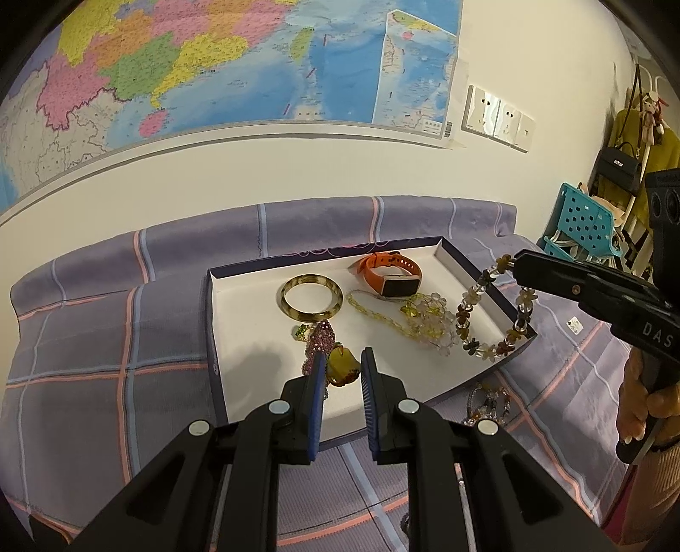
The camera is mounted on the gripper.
distance the spot at (x=532, y=144) and the spot at (x=176, y=380)
Report lengths in centimetres. Roughly is fine.
78 cm
camera to the spot at (x=469, y=263) distance pls
Report lengths in centimetres. Roughly is fine.
30 cm
how much deeper in the frame is the spot at (x=533, y=153) than the spot at (x=176, y=380)
Report lengths in centimetres. Roughly is fine.
26 cm
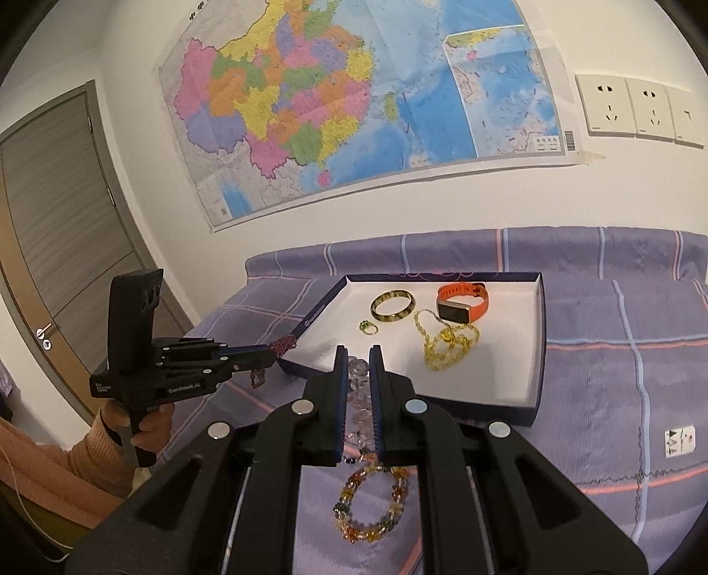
distance the spot at (x=283, y=329) and the spot at (x=425, y=408)
Report lengths in centimetres. Roughly is fine.
38 cm
camera to the spot at (x=210, y=214) distance pls
Report lengths in centimetres. Roughly is fine.
75 cm
how much deeper in the frame is the spot at (x=283, y=329) than the spot at (x=137, y=313)
Report lengths in centimetres. Roughly is fine.
26 cm
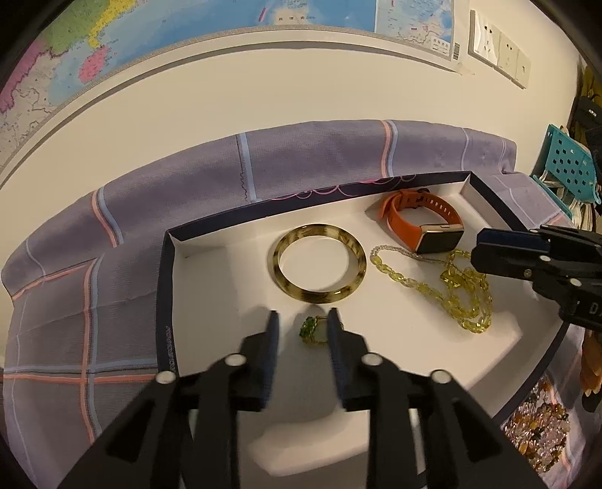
distance the spot at (x=380, y=261) and the spot at (x=154, y=94)
Report lengths in centimetres. Roughly is fine.
25 cm
camera to the spot at (x=160, y=338) distance pls
Report lengths in centimetres. Roughly is fine.
10 cm
how much deeper in the frame is the spot at (x=333, y=175) than the spot at (x=154, y=94)
Report lengths in centimetres. Roughly is fine.
11 cm
